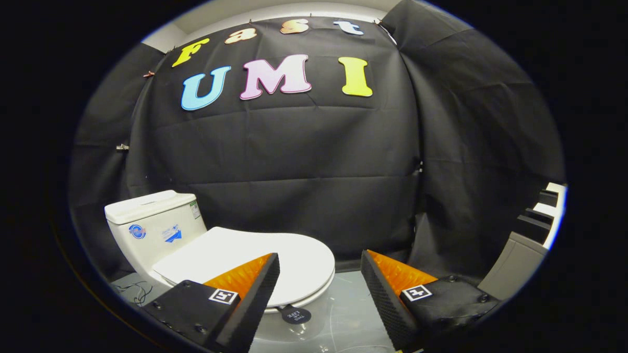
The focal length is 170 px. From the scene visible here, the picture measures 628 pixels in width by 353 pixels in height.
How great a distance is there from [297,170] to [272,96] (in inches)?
17.25

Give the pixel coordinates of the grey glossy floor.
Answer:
(342,323)

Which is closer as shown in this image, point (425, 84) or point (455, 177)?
point (455, 177)

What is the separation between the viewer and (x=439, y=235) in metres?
0.627

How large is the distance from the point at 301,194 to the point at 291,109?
458 millimetres

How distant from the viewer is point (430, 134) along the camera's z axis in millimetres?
702

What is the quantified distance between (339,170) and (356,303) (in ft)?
2.132

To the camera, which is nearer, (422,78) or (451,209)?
(451,209)

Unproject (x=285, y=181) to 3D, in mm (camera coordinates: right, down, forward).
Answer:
(-126, 23, 756)

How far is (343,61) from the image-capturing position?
73.7cm

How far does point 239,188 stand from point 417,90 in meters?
1.124

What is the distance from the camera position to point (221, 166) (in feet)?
2.372

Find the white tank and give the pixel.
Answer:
(154, 226)

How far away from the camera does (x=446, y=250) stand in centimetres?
56.5

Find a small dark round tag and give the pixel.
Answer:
(296, 316)

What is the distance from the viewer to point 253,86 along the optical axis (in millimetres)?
723

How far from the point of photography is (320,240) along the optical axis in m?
0.783

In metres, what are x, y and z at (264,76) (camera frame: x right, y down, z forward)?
(-0.262, -0.601, 0.720)

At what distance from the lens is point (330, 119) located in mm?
764
